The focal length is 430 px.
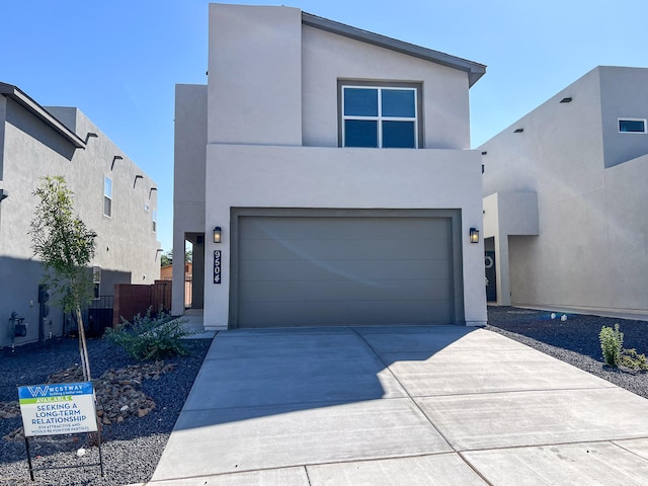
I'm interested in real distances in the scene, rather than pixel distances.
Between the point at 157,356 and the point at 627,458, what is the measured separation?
614 centimetres

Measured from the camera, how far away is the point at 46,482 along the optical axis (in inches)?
135

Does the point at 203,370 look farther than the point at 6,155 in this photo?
No

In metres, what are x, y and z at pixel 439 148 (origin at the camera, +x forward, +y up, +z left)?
(10.59, 2.31, -2.83)

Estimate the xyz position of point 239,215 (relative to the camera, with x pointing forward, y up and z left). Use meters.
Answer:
(9.74, 0.62, 1.90)

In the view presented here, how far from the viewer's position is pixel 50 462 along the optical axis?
3.79 metres

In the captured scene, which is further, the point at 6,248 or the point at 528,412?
the point at 6,248

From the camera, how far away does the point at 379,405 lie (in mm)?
4980

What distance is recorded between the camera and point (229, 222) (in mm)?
9617

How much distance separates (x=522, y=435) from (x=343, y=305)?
19.6 ft

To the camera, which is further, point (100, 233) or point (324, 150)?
point (100, 233)

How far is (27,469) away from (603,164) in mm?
16458

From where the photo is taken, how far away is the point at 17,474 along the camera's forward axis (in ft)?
11.8

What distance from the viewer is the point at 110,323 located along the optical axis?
11.3 metres

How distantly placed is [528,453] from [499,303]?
14.4 m

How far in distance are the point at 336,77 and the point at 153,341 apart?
23.8 feet

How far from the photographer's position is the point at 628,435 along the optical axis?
4.23 metres

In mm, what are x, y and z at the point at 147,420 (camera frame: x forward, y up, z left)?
(4691, -1918, 1907)

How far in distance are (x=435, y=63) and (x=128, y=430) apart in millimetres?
10144

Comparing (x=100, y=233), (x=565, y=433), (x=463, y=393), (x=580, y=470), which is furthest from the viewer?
(x=100, y=233)

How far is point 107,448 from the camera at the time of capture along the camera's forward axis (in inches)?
159

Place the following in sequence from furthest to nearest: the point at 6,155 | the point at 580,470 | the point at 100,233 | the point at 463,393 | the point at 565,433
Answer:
the point at 100,233 > the point at 6,155 > the point at 463,393 > the point at 565,433 > the point at 580,470

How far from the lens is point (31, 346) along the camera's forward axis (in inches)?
383
